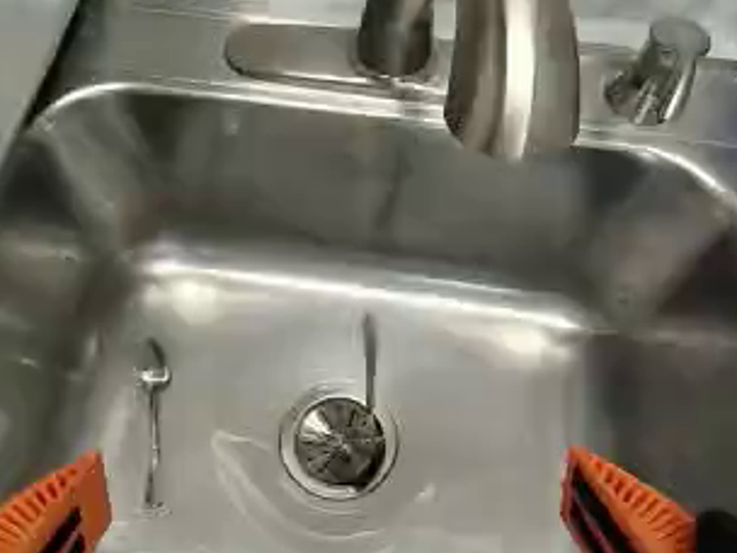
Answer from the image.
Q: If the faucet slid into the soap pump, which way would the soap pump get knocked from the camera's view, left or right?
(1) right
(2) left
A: (1) right
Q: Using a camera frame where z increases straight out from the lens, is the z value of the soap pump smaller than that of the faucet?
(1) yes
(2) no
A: (2) no
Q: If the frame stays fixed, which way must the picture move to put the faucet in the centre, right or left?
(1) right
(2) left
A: (2) left
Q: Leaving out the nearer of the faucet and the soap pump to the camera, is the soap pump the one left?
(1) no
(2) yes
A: (2) yes
